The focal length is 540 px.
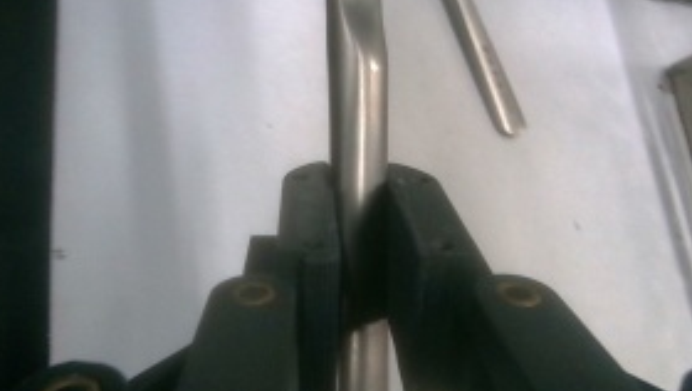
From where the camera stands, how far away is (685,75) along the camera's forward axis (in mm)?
253

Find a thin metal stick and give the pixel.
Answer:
(458,11)

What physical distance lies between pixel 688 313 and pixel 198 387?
0.24 metres

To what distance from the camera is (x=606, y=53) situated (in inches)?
9.97

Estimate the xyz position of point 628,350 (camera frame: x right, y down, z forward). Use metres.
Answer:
(0.107, 0.059, 0.214)

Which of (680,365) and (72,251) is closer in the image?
(72,251)

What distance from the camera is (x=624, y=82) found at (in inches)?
9.94

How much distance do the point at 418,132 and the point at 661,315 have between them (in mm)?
124

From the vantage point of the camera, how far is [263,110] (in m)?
0.18

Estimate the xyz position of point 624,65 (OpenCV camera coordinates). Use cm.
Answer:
(12.9, -6.1, 25.5)

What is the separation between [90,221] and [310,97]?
3.24 inches

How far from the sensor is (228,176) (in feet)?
0.55

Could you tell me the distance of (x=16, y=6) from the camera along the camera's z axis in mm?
197

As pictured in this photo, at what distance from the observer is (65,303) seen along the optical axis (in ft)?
0.47

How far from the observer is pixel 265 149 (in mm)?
175

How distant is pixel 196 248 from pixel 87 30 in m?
0.08

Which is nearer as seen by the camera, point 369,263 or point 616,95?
point 369,263
